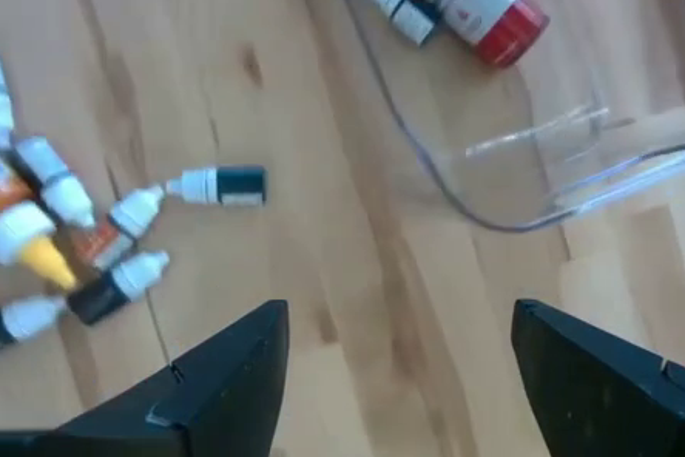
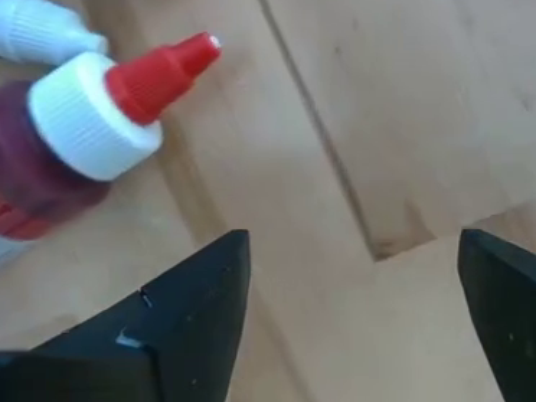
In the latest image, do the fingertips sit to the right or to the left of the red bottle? right
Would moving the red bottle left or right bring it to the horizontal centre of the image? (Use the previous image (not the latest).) left
